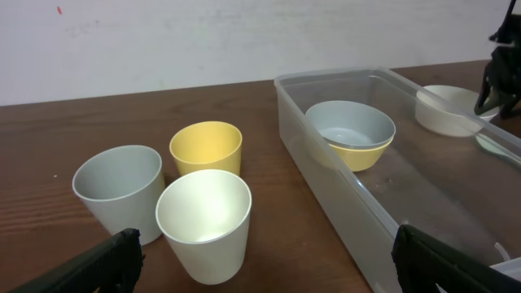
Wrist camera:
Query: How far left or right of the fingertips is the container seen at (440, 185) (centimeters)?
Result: Close to 23.1 cm right.
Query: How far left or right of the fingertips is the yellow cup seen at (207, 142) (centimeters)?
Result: Close to 6.6 cm left.
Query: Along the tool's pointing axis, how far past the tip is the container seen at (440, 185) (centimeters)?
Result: That'd be 21.2 cm.
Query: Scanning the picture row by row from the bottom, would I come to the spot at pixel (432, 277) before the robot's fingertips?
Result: Yes.
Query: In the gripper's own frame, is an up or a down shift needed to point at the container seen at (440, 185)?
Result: It's down.
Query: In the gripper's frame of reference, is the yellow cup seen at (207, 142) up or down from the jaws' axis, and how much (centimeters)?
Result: It's 6.2 cm down in the gripper's frame.
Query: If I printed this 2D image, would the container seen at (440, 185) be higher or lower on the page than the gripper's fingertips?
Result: The container seen at (440, 185) is higher in the 2D image.
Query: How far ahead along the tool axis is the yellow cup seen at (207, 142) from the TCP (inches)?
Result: Roughly 8.5 in.
